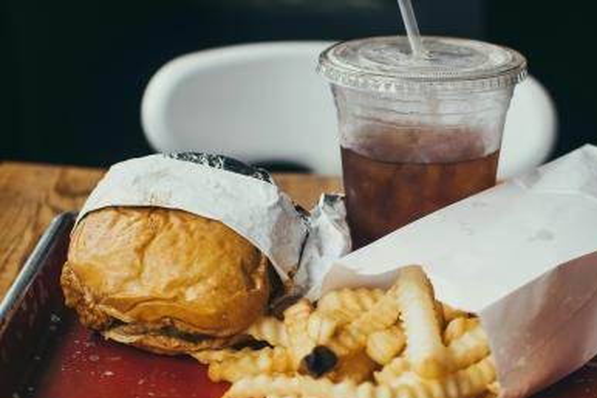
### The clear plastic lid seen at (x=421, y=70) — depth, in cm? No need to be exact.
63

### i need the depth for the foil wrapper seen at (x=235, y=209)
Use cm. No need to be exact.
60

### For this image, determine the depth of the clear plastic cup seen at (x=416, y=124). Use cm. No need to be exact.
65

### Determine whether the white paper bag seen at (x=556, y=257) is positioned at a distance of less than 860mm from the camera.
Yep.

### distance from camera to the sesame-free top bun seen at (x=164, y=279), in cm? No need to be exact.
57

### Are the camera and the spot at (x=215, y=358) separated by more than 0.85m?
Nope.

